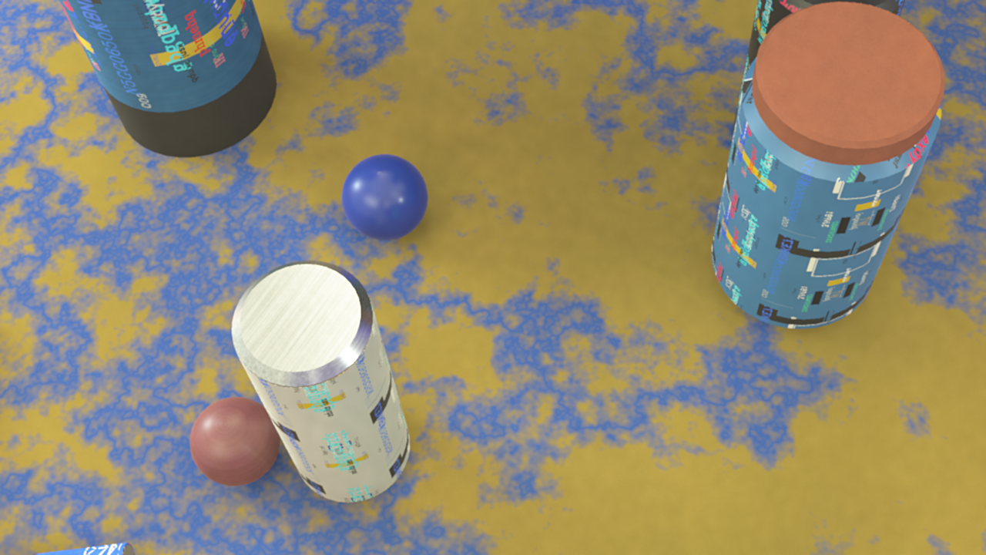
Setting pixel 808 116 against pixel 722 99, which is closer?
pixel 808 116

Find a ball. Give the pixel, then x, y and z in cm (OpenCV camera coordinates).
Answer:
(234, 442), at (-11.2, 7.2, 54.6)

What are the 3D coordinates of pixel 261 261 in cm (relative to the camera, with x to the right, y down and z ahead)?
(-11.7, -0.8, 63.5)

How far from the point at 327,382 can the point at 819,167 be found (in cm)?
20.5

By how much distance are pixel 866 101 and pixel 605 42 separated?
23.6 cm

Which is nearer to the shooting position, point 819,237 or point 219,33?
point 819,237

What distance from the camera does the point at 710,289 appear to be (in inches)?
24.15

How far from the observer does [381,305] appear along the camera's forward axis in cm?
61.9

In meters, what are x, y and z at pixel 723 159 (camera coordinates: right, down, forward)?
(0.120, -0.061, 0.651)

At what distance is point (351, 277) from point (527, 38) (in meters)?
0.268

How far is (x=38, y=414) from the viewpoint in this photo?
1.967 feet

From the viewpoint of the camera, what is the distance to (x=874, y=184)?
489 millimetres

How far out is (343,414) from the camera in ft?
1.590

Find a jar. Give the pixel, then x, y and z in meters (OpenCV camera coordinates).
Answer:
(823, 160), at (0.127, -0.045, 0.482)

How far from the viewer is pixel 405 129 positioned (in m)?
0.671

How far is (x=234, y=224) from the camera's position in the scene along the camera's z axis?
64.7 centimetres

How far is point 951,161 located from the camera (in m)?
0.643

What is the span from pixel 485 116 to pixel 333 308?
23.5cm

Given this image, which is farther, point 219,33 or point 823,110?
point 219,33
